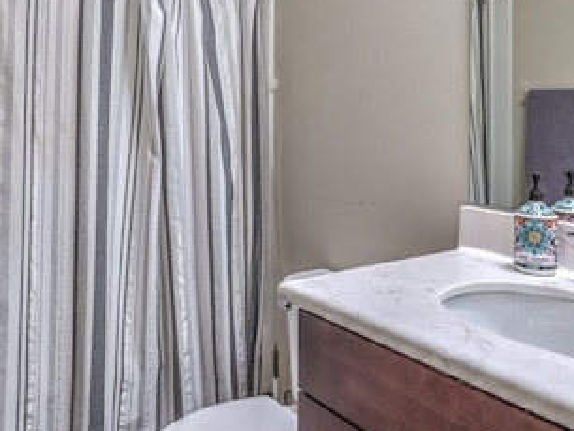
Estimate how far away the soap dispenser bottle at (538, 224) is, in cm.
111.9
